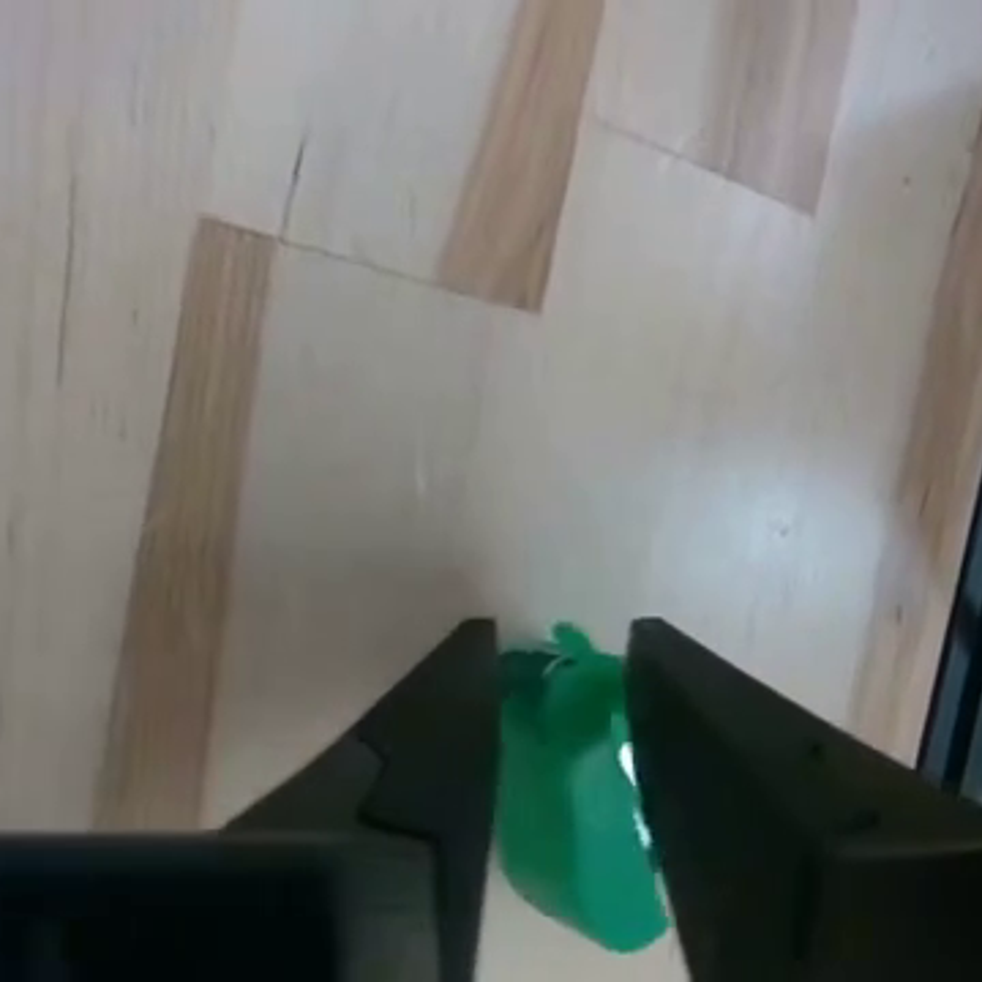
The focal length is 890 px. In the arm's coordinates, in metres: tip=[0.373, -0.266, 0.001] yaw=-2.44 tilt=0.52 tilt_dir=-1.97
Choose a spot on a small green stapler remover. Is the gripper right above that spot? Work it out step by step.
Small green stapler remover: at (568, 816)
Spot straight below the gripper: (567, 653)
Gap right in the image ≈ -0.005 m
Gap up in the image ≈ -0.015 m
Image right, in the arm's axes = (cos(yaw), sin(yaw)) = (cos(-2.44), sin(-2.44)) = (-0.764, -0.645)
Image up, in the arm's axes = (-sin(yaw), cos(yaw)) = (0.645, -0.764)
Move = gap right × image right + gap up × image up = -0.005 × (-0.764, -0.645) + (-0.015) × (0.645, -0.764) = (-0.006, 0.015) m
Goal = tip + move = (0.373, -0.266) + (-0.006, 0.015) = (0.367, -0.251) m
Distance to move = √((-0.006)² + 0.015²) = 0.016 m
Lined up (within 0.02 m)? 0.016 < 0.02, so yes
